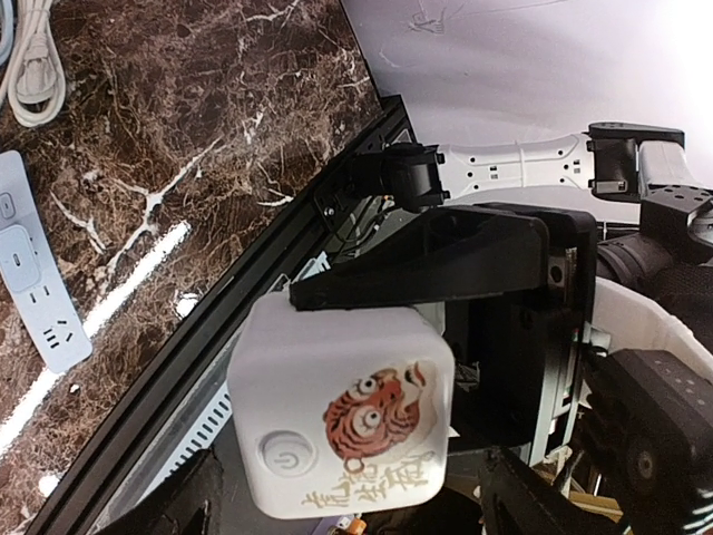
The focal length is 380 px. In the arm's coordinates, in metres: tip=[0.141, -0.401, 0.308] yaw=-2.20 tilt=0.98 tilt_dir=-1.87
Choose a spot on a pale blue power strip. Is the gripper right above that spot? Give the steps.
Pale blue power strip: pixel (33, 281)
Going straight down, the gripper lands at: (356, 471)
Gap right in the picture ~ -0.038 m
Gap up in the picture ~ 0.035 m
Picture right, in the arm's axes = (cos(yaw), sin(yaw)) = (cos(-2.20), sin(-2.20)) = (-0.589, -0.808)
Picture up, in the arm's axes = (-sin(yaw), cos(yaw)) = (0.808, -0.589)
Move = gap right * picture right + gap up * picture up = -0.038 * (-0.589, -0.808) + 0.035 * (0.808, -0.589) = (0.051, 0.010) m
Target = tip + move = (0.141, -0.401) + (0.051, 0.010) = (0.192, -0.391) m
Distance to move = sqrt(0.051**2 + 0.010**2) = 0.052 m
Lined up (within 0.02 m)? 0.052 >= 0.02, so no
